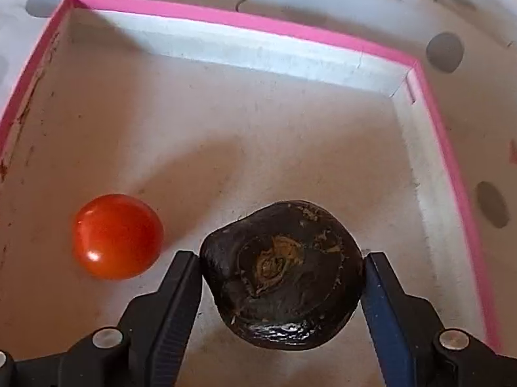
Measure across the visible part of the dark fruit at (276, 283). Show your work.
True span ~ 4.3 cm
Edges: (218, 311), (356, 245)
Span in pixels = sqrt((356 - 218)**2 + (311 - 245)**2) = 153 px
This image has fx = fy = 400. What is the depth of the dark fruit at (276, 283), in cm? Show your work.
Depth = focal length * true span / span in pixels = 400 * 4.3 / 153 = 11.2 cm
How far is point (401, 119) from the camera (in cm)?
21.4
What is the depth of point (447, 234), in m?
0.17
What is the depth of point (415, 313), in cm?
8.5
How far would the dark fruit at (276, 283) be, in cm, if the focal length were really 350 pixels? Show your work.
Depth = focal length * true span / span in pixels = 350 * 4.3 / 153 = 9.8 cm
